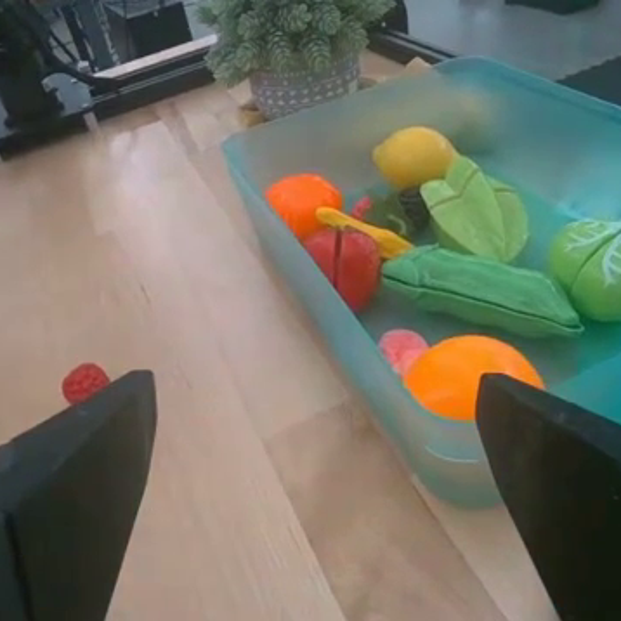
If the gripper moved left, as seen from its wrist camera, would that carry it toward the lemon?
No
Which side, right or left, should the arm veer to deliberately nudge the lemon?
Right
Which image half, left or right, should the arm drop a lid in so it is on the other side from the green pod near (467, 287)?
Left
